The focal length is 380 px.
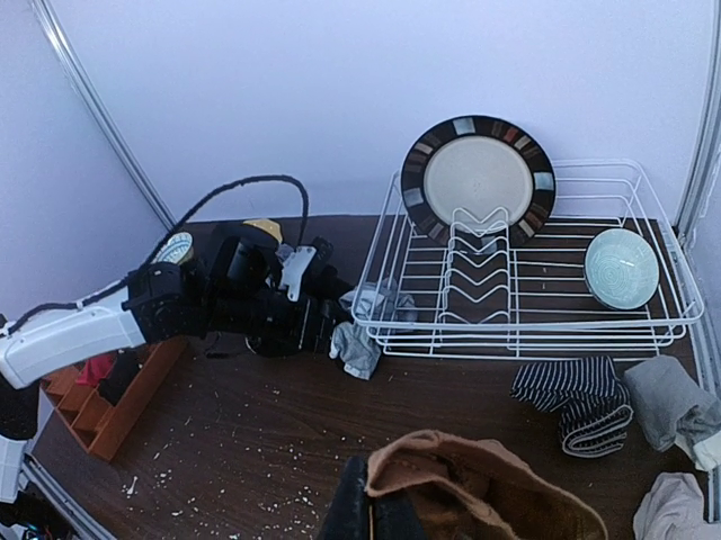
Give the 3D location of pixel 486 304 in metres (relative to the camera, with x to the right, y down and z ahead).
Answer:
(0.169, 0.052, 0.519)

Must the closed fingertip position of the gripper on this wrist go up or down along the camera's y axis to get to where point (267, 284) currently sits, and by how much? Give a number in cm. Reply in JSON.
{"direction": "up", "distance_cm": 3.5}

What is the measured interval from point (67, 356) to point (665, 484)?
24.38 inches

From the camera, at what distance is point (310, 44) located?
20.76 inches

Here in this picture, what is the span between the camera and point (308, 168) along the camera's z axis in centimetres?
71.2

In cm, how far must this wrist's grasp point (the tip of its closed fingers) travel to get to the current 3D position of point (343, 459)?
37.6

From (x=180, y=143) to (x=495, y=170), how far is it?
0.660 m

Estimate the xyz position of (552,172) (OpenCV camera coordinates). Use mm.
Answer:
(253, -128, 466)

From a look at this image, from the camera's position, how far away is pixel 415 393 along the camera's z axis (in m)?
0.462

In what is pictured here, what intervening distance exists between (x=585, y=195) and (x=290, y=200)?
57.3cm

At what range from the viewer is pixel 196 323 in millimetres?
365

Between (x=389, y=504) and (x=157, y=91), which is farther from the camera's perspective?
(x=157, y=91)

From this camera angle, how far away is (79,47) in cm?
61.5

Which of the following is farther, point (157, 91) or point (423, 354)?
point (157, 91)

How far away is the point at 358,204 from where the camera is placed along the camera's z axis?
73.7cm

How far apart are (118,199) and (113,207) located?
27 mm

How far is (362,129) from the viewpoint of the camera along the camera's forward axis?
2.028 ft

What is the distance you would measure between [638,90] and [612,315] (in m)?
0.326

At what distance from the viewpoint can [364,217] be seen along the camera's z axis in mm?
740

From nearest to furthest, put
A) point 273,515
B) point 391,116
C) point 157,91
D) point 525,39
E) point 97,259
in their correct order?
1. point 273,515
2. point 525,39
3. point 391,116
4. point 157,91
5. point 97,259

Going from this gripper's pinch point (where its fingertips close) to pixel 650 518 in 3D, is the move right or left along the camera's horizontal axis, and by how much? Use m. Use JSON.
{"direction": "right", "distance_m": 0.278}

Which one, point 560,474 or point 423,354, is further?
point 423,354

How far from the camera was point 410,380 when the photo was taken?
47.6 cm

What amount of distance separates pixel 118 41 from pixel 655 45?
3.142 feet

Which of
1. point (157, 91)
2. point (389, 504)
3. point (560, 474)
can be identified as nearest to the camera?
point (389, 504)

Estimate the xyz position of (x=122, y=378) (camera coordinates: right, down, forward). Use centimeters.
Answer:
(-40.5, 18.5, 53.1)

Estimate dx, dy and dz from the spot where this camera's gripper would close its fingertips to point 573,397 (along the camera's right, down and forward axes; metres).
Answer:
(0.221, 0.084, 0.259)
